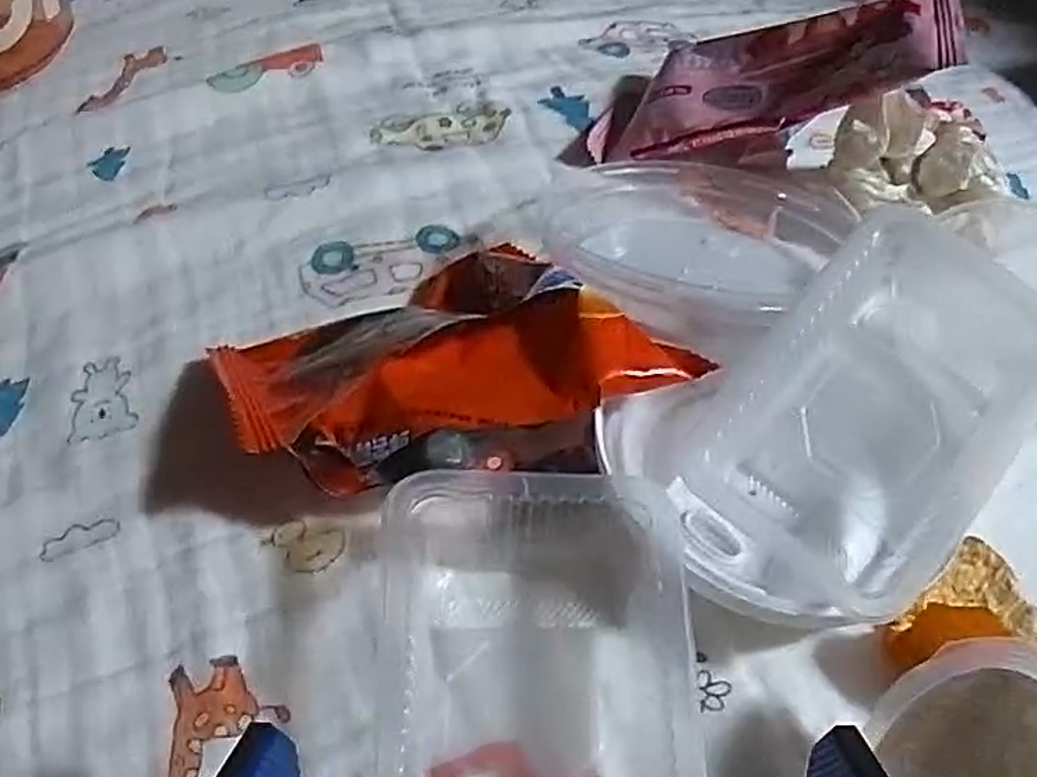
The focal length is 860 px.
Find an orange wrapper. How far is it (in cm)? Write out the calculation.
Location: (496, 366)
Edge pixels: (259, 454), (627, 319)
Span in pixels = sqrt((627 - 259)^2 + (454 - 319)^2) = 392 px
True span ≈ 8.4 cm
Depth = focal length * true span / span in pixels = 860 * 8.4 / 392 = 18.4 cm
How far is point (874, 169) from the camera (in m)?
0.24
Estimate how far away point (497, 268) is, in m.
0.21
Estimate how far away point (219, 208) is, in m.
0.24
